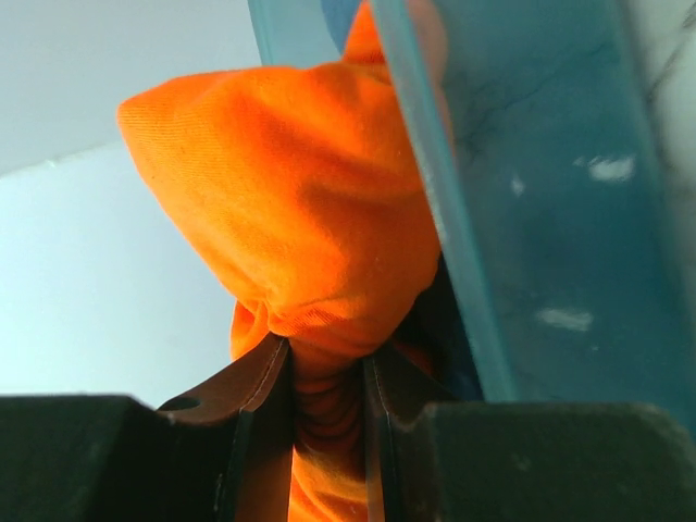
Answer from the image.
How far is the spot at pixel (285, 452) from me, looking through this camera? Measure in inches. 4.1 inches.
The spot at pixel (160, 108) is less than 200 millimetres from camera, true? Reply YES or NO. YES.
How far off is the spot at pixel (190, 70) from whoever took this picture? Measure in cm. 33.1 centimetres.
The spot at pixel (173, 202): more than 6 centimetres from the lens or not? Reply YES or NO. YES.
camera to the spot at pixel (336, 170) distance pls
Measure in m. 0.096 metres.
